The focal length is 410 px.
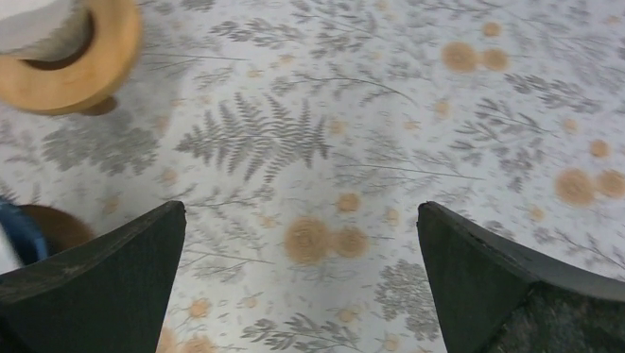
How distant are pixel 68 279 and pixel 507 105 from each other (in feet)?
1.50

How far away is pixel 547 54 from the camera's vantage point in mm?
461

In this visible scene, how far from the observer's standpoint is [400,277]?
0.40m

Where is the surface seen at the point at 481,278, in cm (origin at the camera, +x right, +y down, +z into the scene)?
(4.0, 2.4, 9.8)

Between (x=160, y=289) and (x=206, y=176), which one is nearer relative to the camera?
(x=160, y=289)

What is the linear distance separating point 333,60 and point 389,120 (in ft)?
0.30

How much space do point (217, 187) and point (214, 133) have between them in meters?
0.06

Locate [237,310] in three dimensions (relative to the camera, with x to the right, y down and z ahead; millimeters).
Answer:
(-70, 124, 382)

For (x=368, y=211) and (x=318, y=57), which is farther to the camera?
(x=318, y=57)

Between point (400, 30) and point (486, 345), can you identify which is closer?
point (486, 345)

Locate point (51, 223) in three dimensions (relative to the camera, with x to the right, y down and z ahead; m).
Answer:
(-0.166, 0.030, 0.255)

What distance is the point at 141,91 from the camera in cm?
43.2

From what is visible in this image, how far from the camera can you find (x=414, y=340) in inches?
15.04

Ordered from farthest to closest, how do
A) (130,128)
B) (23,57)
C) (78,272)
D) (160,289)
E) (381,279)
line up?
(130,128), (381,279), (23,57), (160,289), (78,272)

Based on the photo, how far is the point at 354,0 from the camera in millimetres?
469

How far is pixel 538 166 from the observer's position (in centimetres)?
42.8

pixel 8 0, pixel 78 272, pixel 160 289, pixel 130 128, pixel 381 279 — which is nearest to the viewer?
pixel 78 272

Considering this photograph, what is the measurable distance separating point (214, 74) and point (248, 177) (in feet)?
0.41

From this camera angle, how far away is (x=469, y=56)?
1.498 feet

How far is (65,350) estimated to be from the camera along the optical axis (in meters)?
0.08

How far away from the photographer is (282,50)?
0.45m

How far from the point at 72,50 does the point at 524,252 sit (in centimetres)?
30.2

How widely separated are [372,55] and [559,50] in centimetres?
21.5
